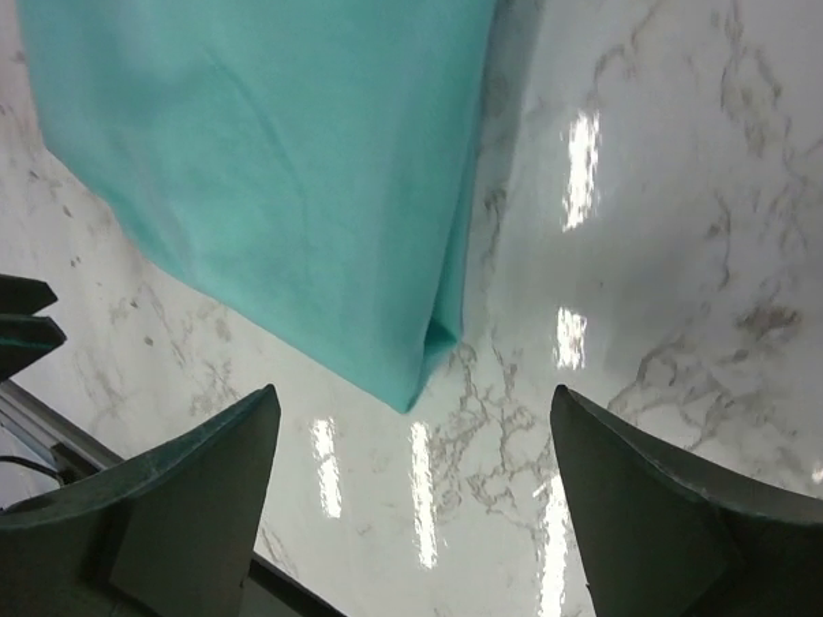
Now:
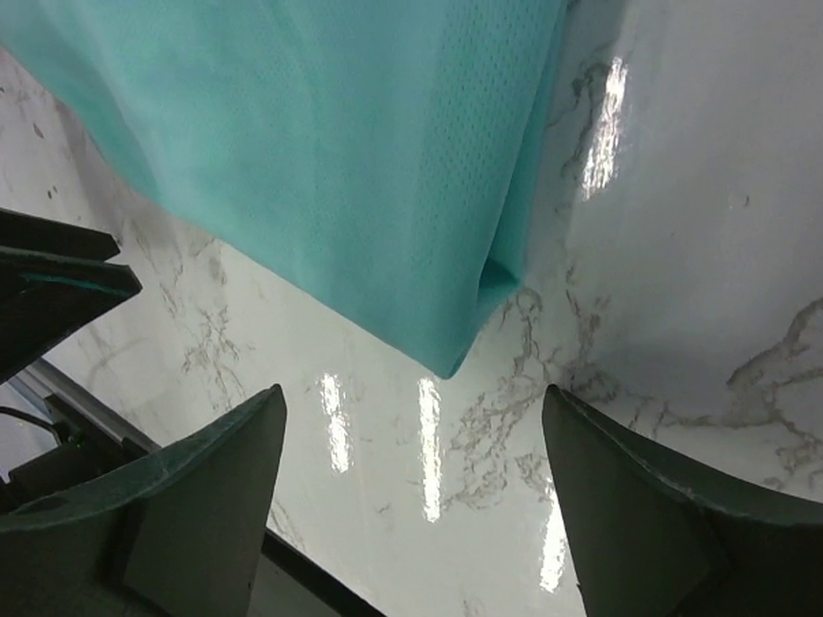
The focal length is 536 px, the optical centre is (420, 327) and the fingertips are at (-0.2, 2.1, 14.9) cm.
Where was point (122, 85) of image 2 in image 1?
[155, 190]
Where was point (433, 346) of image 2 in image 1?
[392, 387]
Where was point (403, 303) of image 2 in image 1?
[368, 355]
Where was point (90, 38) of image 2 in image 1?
[132, 157]
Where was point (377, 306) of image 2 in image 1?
[350, 358]
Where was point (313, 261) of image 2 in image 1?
[301, 324]
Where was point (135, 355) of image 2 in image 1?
[144, 403]
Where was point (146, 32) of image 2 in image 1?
[178, 154]
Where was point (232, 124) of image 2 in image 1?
[242, 222]
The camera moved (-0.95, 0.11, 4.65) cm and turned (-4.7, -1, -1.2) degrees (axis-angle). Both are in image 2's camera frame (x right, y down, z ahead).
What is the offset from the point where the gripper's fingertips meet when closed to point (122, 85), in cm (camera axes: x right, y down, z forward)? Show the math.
Same point in image 1: (155, 190)
Lens distortion: small
With the camera's turn undone = (155, 190) rotated by (4.7, 1, 1.2) degrees = (163, 138)
Shift in y = 138 − 85 = 53 px
Pixels from centre = 138 − 327 = -189 px
Depth = (focal length × move down − pixels from centre × move ahead) / shift = (536 × 0.11 − (-189) × 4.65) / 53 = (58.96 − (-878.85)) / 53 = 937.81 / 53 = 17.7 cm
Right of the camera ≈ -10.0 cm
Down from the camera ≈ -8.1 cm
Offset = (right, down, depth) − fingertips = (-10.0, -8.1, 17.7) − (-0.2, 2.1, 14.9) = (-9.8, -10.2, 2.8) cm
If I closed now, would that point be between the fingertips? no
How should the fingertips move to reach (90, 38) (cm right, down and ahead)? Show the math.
Same point in image 1: (132, 157)
Lens distortion: small
With the camera's turn undone = (132, 157) rotated by (4.7, 1, 1.2) degrees = (140, 103)
Shift in y = 103 − 38 = 65 px
Pixels from centre = 103 − 327 = -224 px
Depth = (focal length × move down − pixels from centre × move ahead) / shift = (536 × 0.11 − (-224) × 4.65) / 65 = (58.96 − (-1041.6)) / 65 = 1100.56 / 65 = 16.9 cm
Right of the camera ≈ -10.6 cm
Down from the camera ≈ -9.2 cm
Offset = (right, down, depth) − fingertips = (-10.6, -9.2, 16.9) − (-0.2, 2.1, 14.9) = (-10.4, -11.3, 2.0) cm
If I closed now, would that point be between the fingertips? no
